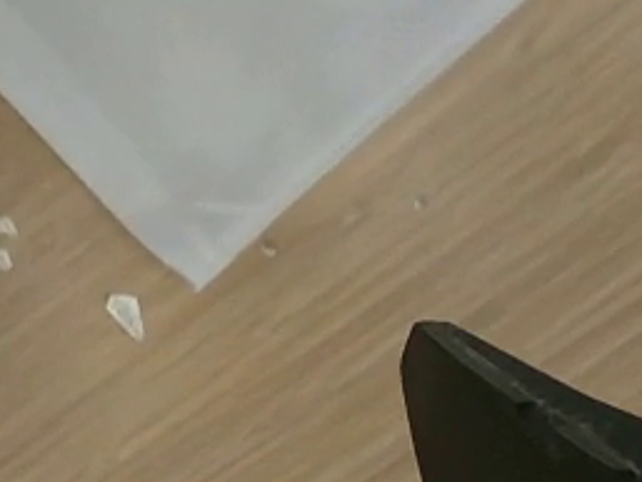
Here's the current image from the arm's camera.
Give me the depth of the spot at (515, 440).
Options: 35.1 inches | 8.9 inches | 4.5 inches | 17.7 inches
=> 4.5 inches
Is the gap between the camera and the spot at (188, 146) smaller than 25 inches?
Options: Yes | No
=> Yes
what is distance of the spot at (103, 388) to the camera
Options: 28.6 inches | 18.3 inches | 11.7 inches | 7.5 inches
=> 11.7 inches
How far is the spot at (615, 38) located from the spot at (515, 440)?
Options: 37.3 inches | 17.1 inches | 3.6 inches | 7.8 inches
=> 7.8 inches
I need to know: is the spot at (505, 413) nearer the camera than the spot at (615, 38) is?
Options: Yes | No
=> Yes
Give me the direct distance from the spot at (28, 413) to the spot at (188, 146).
Options: 7.4 inches | 3.9 inches
=> 3.9 inches
what depth is the spot at (21, 43) at
Options: 5.3 inches | 19.2 inches | 10.1 inches
=> 10.1 inches
How far is the spot at (28, 413) from me, looking through this camera?
Options: 25.2 inches | 11.6 inches | 5.4 inches
=> 11.6 inches
